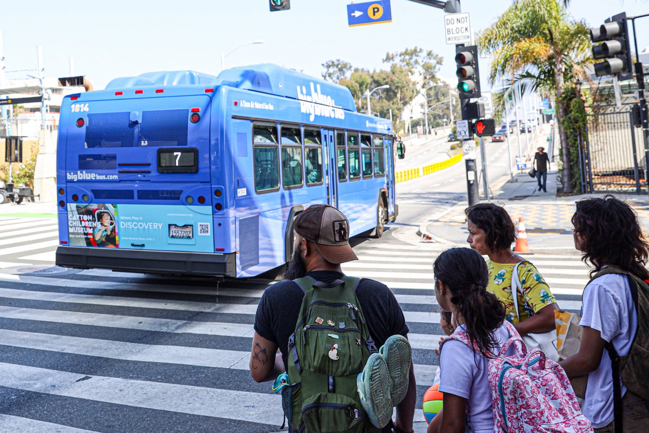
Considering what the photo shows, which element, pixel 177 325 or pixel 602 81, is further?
pixel 602 81

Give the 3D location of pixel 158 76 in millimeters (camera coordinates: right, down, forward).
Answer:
(-2557, -2165, 10242)

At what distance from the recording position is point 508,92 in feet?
84.8

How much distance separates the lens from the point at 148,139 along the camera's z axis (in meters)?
9.49

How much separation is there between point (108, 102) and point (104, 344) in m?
3.91

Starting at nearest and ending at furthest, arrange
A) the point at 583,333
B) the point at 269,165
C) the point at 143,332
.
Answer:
1. the point at 583,333
2. the point at 143,332
3. the point at 269,165

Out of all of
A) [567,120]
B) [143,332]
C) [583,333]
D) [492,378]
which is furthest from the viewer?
[567,120]

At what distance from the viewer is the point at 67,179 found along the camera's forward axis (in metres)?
10.0

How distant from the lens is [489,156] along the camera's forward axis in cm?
6638

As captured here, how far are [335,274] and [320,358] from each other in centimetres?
40

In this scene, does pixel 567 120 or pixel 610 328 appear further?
pixel 567 120

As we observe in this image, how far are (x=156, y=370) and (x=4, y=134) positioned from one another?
111ft

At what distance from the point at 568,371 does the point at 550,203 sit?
20633mm

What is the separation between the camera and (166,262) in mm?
9383

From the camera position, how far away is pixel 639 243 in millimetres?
2865

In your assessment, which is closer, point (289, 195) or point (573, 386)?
point (573, 386)

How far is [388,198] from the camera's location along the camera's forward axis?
1780 centimetres

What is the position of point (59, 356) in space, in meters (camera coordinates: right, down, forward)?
(-2.84, 1.50, 7.13)

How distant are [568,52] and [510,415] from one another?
2391 centimetres

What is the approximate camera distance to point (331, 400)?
2.49m

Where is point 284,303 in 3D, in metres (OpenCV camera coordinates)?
(-0.16, 0.36, 2.70)

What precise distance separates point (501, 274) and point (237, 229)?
6067 mm

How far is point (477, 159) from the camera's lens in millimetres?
68250
